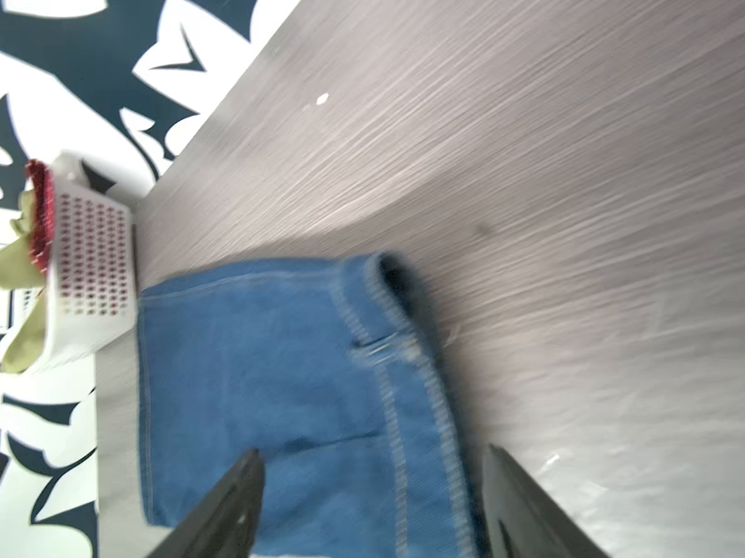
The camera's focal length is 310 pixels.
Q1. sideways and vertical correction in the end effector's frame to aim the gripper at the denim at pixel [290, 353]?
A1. Shift 2.6 inches to the left and 2.8 inches down.

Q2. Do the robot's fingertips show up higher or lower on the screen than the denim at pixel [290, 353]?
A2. In the camera image, the robot's fingertips appear lower than the denim at pixel [290, 353].

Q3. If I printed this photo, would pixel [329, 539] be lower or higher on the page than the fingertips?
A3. Pixel [329, 539] is lower in the photo.

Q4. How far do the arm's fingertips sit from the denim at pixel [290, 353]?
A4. Something like 6.7 inches.

